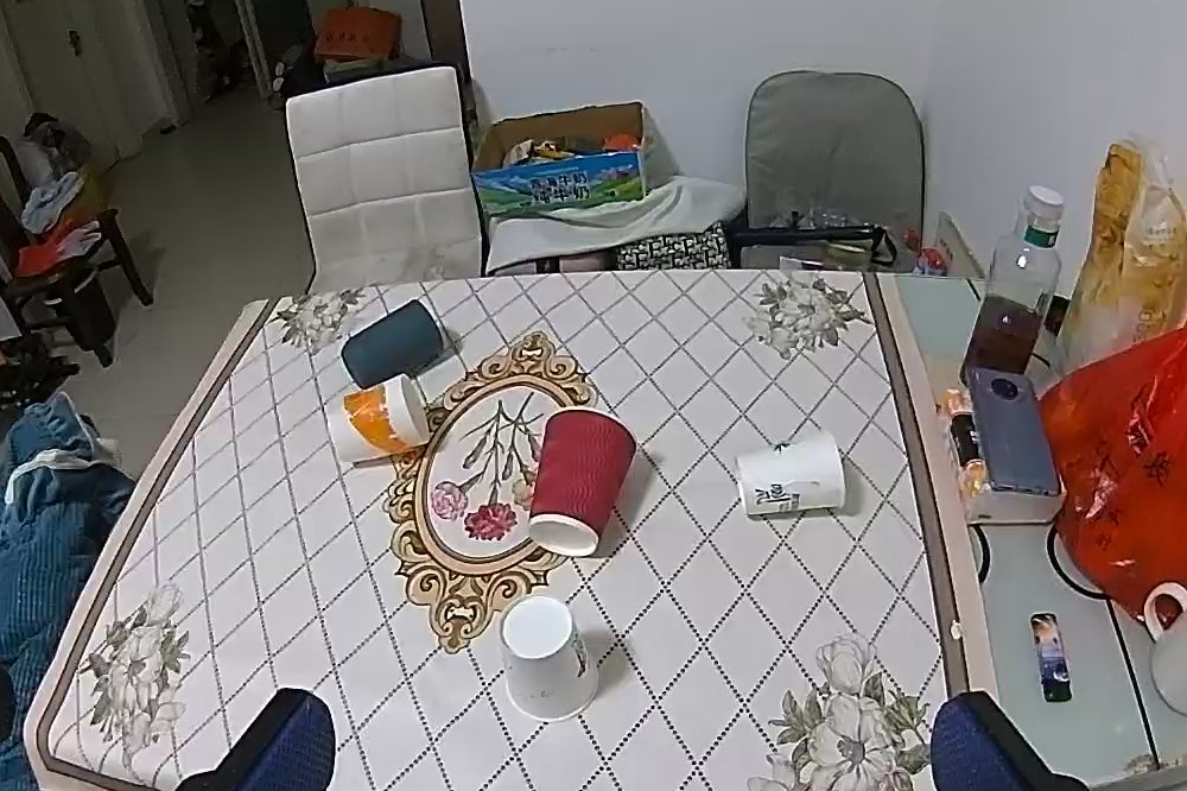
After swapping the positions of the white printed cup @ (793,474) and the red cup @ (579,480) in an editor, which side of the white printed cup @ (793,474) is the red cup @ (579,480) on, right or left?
Right.
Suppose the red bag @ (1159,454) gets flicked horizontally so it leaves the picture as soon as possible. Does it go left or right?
Right.
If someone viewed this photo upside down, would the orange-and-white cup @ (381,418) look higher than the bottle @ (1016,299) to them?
Yes.
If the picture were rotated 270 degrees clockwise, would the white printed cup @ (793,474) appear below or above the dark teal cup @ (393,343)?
Above.
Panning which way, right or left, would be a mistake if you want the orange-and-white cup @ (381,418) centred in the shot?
Right.
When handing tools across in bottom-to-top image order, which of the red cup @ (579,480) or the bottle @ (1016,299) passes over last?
The bottle.
